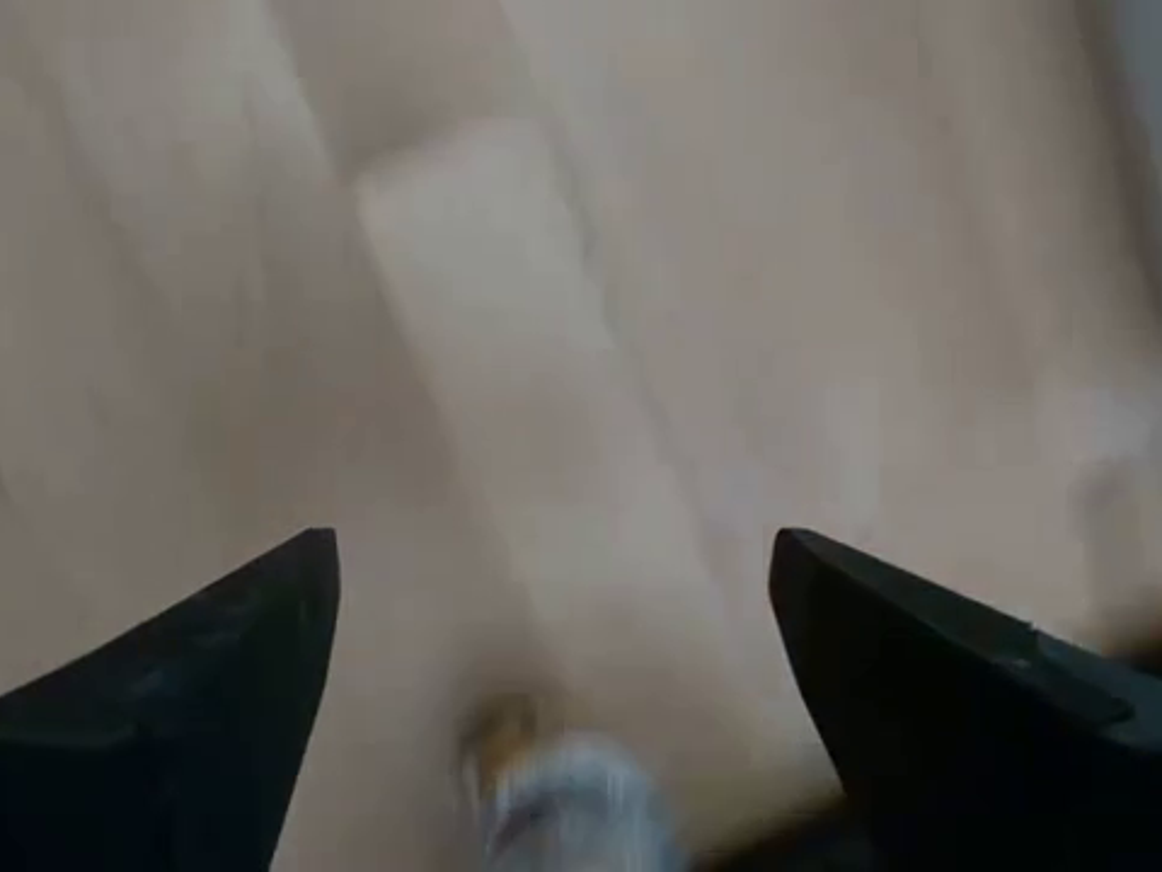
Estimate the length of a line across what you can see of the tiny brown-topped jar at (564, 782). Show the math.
Actual size ~ 4.8 cm
Edges: (461, 782), (652, 782)
Size in pixels = 652 - 461 = 191 px
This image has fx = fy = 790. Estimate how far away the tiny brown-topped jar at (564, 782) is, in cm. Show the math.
Depth = focal length * actual size / size in pixels = 790 * 4.8 / 191 = 19.9 cm
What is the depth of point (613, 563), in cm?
19.1
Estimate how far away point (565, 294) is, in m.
0.184
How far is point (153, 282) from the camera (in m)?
0.175
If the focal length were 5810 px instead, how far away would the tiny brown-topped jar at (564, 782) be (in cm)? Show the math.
Depth = focal length * actual size / size in pixels = 5810 * 4.8 / 191 = 146.0 cm
